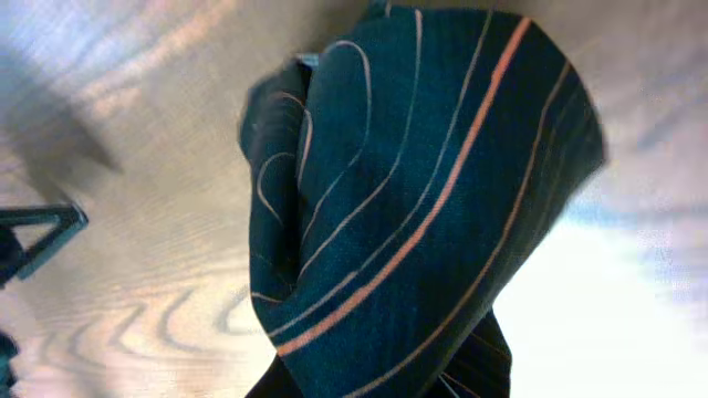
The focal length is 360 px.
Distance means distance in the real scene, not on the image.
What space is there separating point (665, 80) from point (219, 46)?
265mm

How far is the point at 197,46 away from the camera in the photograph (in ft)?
0.866

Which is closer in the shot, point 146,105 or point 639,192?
point 639,192

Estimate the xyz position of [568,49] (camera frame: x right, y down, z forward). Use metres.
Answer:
(0.112, -0.076, 0.183)

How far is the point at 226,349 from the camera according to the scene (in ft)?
1.191

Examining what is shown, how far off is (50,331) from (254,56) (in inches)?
20.39

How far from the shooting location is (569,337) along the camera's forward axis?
22.8 centimetres

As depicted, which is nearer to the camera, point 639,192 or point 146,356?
point 639,192

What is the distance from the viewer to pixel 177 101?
0.286 metres

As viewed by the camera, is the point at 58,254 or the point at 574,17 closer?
the point at 574,17

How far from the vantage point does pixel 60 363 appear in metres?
0.517

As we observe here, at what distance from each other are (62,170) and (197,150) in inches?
7.57

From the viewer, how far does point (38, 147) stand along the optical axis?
374 mm

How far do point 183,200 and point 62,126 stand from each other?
15.6 centimetres

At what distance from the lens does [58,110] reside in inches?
13.56

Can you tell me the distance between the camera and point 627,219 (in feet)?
0.638

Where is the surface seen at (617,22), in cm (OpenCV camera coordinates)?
(12.9, -8.4, 17.1)
